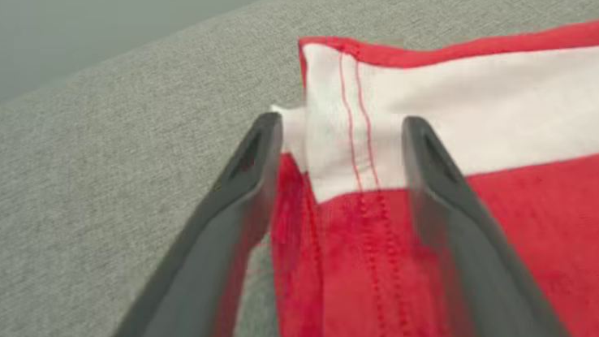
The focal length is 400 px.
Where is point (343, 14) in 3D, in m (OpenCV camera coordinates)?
(0.021, -0.075, 0.184)

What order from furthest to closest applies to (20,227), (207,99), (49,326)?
(207,99), (20,227), (49,326)

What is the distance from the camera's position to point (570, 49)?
14.3 centimetres

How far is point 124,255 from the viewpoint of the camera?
0.413 feet

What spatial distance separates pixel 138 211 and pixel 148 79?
0.07 m

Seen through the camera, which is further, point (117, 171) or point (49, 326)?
point (117, 171)

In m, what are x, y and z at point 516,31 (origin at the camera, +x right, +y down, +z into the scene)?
(0.091, -0.057, 0.154)

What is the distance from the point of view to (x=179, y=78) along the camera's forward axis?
0.577 feet

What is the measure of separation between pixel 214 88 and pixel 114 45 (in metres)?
0.35

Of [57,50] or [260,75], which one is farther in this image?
[57,50]

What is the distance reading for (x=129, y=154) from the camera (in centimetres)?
15.1

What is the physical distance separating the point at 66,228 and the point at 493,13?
186mm

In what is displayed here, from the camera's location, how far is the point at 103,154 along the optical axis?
154 mm

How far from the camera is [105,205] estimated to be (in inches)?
5.45

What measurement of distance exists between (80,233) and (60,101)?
0.08 metres

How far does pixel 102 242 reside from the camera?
0.426ft

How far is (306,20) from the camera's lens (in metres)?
0.19
